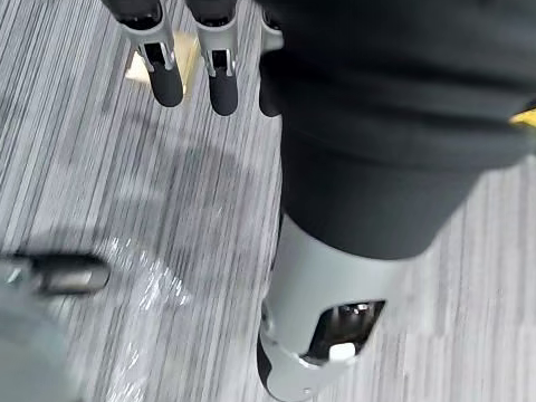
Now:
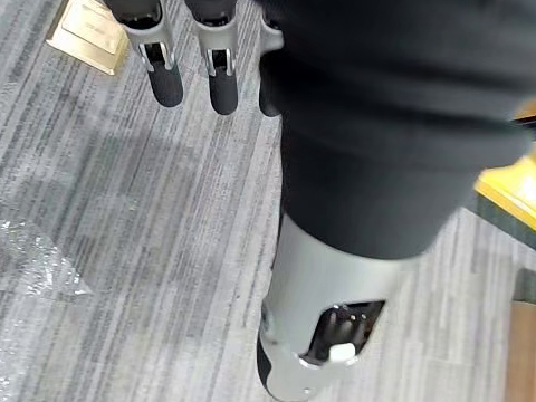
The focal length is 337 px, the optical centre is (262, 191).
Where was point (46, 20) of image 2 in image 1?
[123, 54]
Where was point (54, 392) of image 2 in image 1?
[172, 398]
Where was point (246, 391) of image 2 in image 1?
[351, 390]
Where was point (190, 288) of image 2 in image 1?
hidden
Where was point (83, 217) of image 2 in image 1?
[177, 230]
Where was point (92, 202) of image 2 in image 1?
[183, 216]
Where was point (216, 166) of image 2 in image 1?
hidden
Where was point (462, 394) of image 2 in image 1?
out of view
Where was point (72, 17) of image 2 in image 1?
hidden
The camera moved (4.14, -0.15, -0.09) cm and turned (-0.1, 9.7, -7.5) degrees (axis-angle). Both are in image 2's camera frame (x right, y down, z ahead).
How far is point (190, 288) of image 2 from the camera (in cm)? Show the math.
In image 1: hidden, so can't triangulate
Estimated depth ≈ 61.7 cm
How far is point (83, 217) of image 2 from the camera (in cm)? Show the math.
In image 1: (177, 230)
Lens distortion: small
Corrected for the turn = (177, 230) rotated by (0.1, -9.7, 7.5) degrees = (108, 216)
Parallax in x = 108 - 83 = 25 px
Pixels from centre = 108 - 262 = -154 px
Depth = (focal length · move right - pixels from centre · move ahead) / parallax = (337 · 4.14 - (-154) · (-0.09)) / 25 = (1395.18 - 13.86) / 25 = 1381.32 / 25 = 55.3 cm
